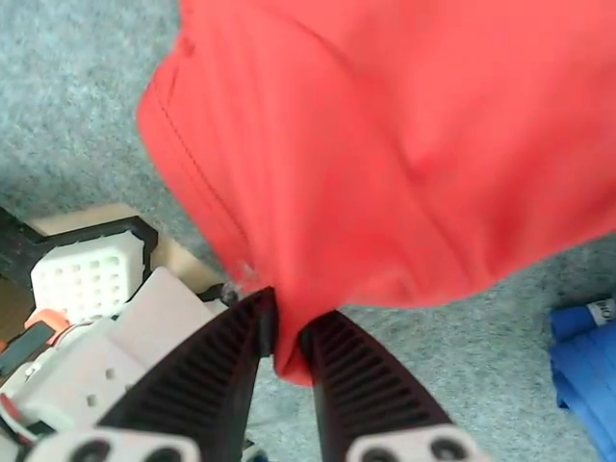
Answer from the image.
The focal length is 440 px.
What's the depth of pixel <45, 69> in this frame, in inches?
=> approx. 7.0 in
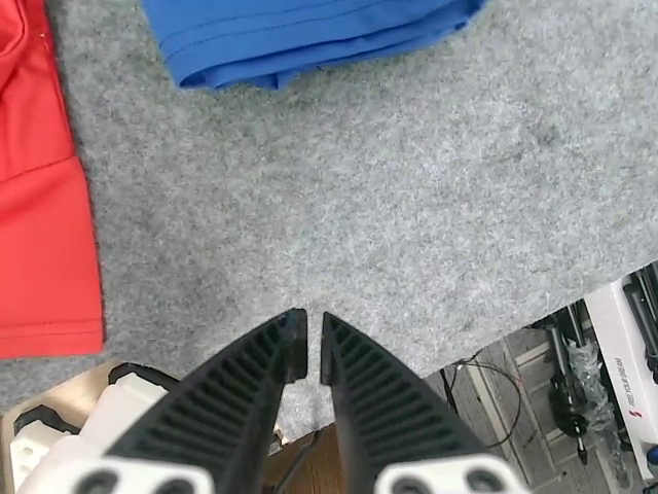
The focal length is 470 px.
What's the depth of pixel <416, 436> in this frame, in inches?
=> approx. 3.5 in
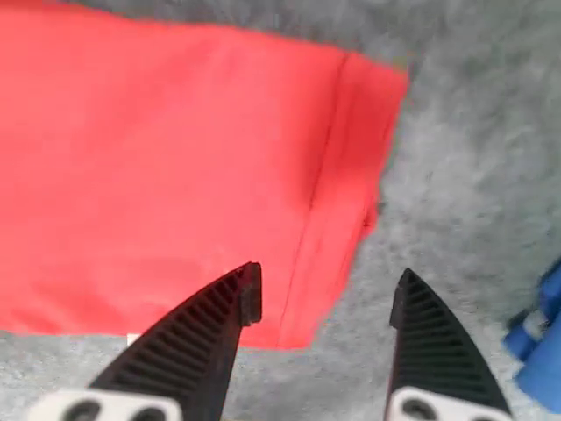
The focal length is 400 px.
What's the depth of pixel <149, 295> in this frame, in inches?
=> approx. 8.5 in
